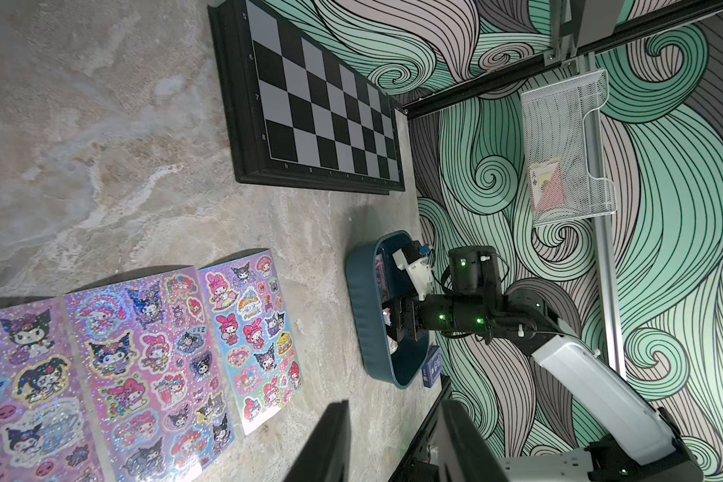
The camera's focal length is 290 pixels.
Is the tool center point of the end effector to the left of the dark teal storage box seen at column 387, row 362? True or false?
False
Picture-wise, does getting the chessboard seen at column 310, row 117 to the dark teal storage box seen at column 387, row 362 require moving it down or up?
Down
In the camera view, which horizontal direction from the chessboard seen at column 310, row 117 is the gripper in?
Right
